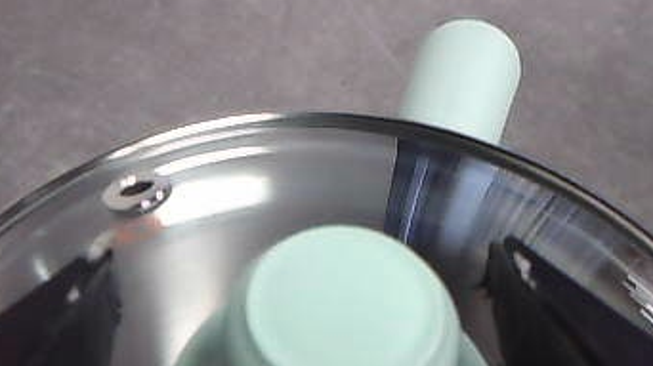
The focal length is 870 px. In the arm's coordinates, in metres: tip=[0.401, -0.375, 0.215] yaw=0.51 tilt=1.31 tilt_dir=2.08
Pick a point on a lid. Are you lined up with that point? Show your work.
Lid: at (188, 203)
Going straight down, the gripper lands at: (313, 269)
Gap right in the picture ≈ -0.026 m
Gap up in the picture ≈ 0.046 m
Picture right, in the arm's axes = (cos(yaw), sin(yaw)) = (cos(0.51), sin(0.51)) = (0.873, 0.488)
Picture up, in the arm's axes = (-sin(yaw), cos(yaw)) = (-0.488, 0.873)
Move = gap right * picture right + gap up * picture up = -0.026 * (0.873, 0.488) + 0.046 * (-0.488, 0.873) = (-0.045, 0.027) m
Goal = tip + move = (0.401, -0.375) + (-0.045, 0.027) = (0.356, -0.348) m
Distance to move = sqrt((-0.045)^2 + 0.027^2) = 0.052 m
Lined up (within 0.02 m)? 0.052 >= 0.02, so no
